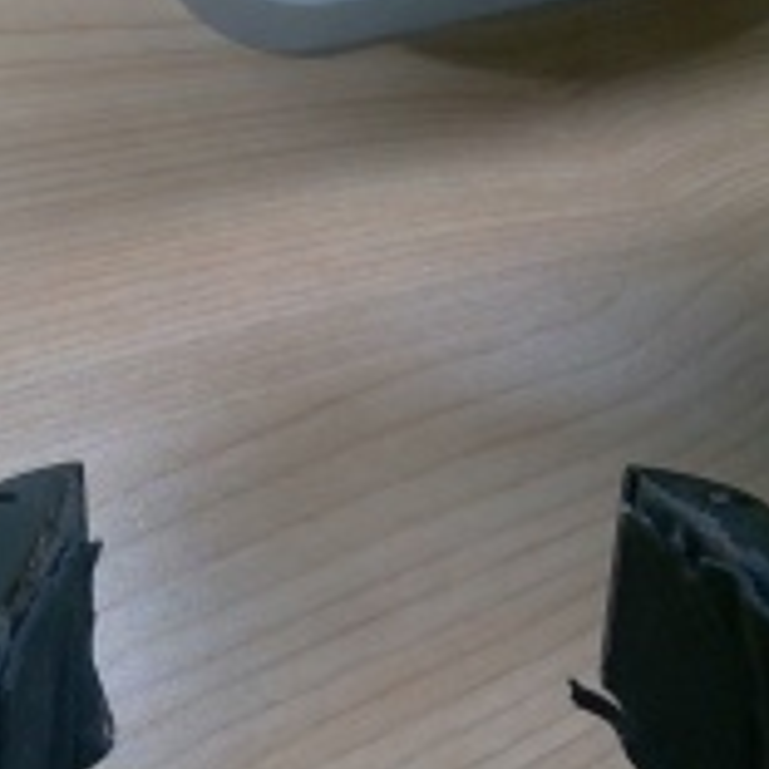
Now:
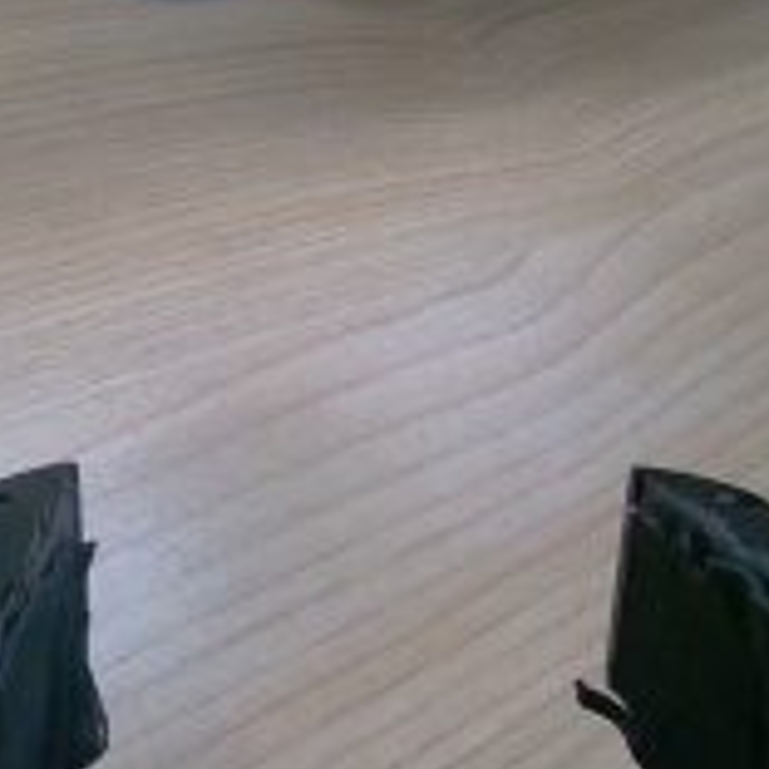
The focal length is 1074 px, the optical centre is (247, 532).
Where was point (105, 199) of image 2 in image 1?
[234, 232]
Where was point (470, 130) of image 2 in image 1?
[566, 179]
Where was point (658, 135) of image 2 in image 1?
[743, 188]
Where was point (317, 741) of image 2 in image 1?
[420, 728]
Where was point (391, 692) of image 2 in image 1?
[488, 688]
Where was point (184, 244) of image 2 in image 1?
[304, 274]
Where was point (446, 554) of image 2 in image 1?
[540, 565]
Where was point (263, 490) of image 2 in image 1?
[373, 498]
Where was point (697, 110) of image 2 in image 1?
out of view
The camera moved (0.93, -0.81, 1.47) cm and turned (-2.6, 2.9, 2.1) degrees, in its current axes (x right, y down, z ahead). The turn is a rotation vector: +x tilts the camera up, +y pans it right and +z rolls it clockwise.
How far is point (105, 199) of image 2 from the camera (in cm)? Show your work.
Match in image 1: (234, 232)
Lens distortion: small
Without the rotation = (234, 232) rotated by (2.6, -2.9, -2.1) degrees = (167, 180)
Shift in x = 167 - 105 = 62 px
Pixels from centre = 167 - 247 = -80 px
Depth = (focal length · move right - pixels from centre · move ahead) / shift = (1074 · 0.93 - (-80) · 1.47) / 62 = (998.82 - (-117.6)) / 62 = 1116.42 / 62 = 18.0 cm
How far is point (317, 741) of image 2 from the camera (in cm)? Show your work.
Match in image 1: (420, 728)
Lens distortion: small
Without the rotation = (420, 728) rotated by (2.6, -2.9, -2.1) degrees = (370, 671)
Shift in y = 671 - 741 = -70 px
Pixels from centre = 671 - 532 = 139 px
Depth = (focal length · move down - pixels from centre · move ahead) / shift = (1074 · (-0.81) - 139 · 1.47) / (-70) = (-869.94 - 204.33) / (-70) = -1074.27 / (-70) = 15.3 cm
